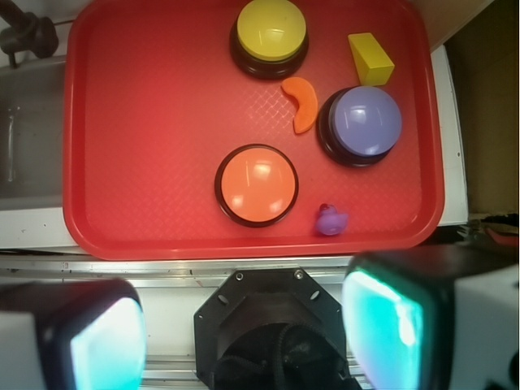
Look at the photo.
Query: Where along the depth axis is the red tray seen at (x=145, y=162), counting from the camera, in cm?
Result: About 28.7 centimeters.
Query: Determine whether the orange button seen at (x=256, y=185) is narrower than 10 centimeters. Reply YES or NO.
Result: YES.
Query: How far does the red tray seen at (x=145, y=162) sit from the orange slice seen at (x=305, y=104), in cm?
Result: About 18.2 centimeters.
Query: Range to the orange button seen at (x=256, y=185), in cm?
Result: About 25.7 centimeters.
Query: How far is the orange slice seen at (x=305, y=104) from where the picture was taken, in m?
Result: About 0.285 meters.
